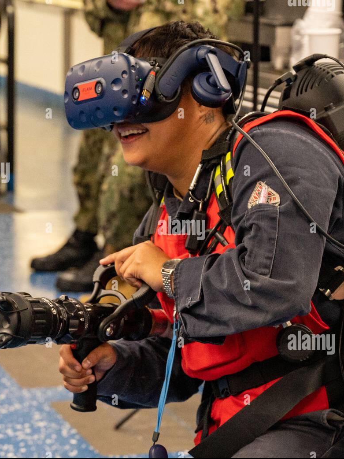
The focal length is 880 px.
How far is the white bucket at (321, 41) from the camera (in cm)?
351.4
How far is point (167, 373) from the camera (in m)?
1.893
